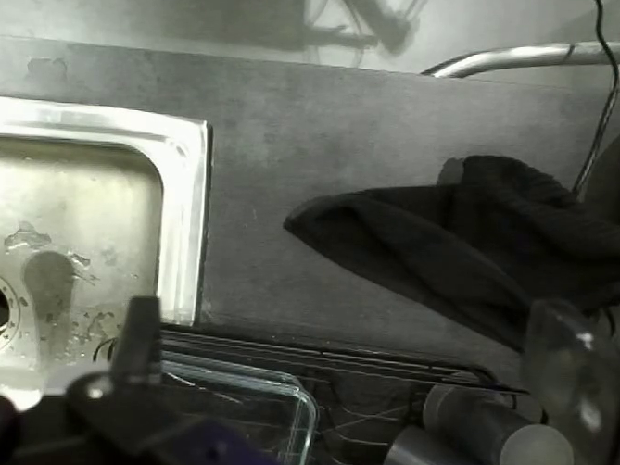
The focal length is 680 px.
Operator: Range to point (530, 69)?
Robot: 0.784 meters.
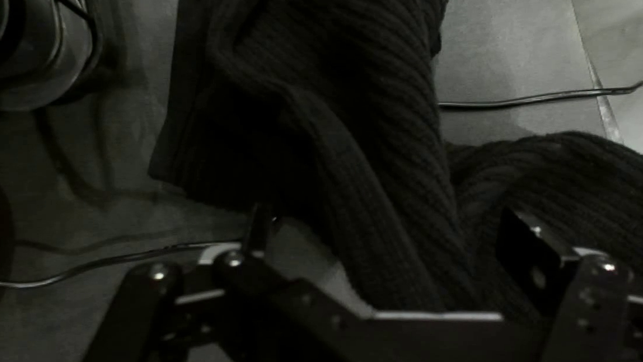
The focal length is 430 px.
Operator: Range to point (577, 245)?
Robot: 0.199 meters.
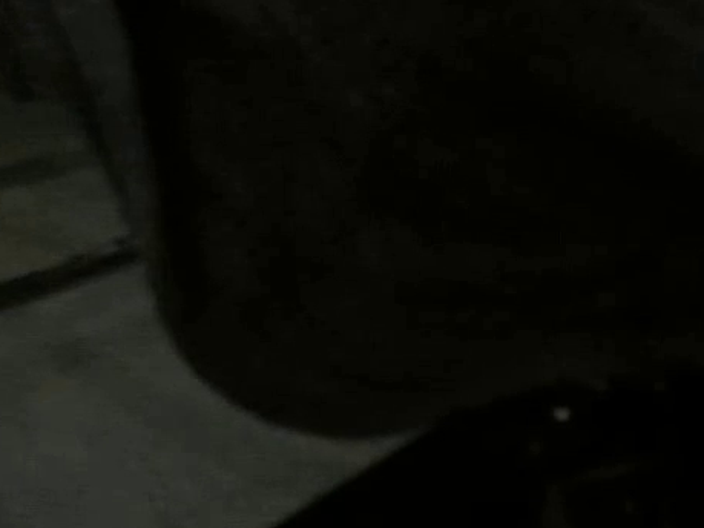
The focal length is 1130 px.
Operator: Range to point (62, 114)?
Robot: 0.208 meters.
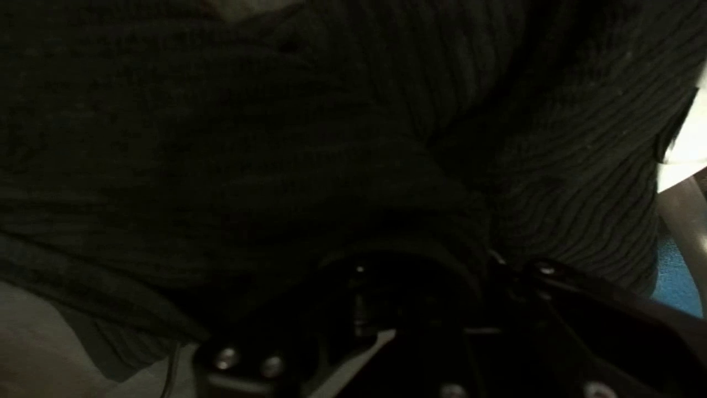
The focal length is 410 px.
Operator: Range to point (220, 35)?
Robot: 0.134 meters.
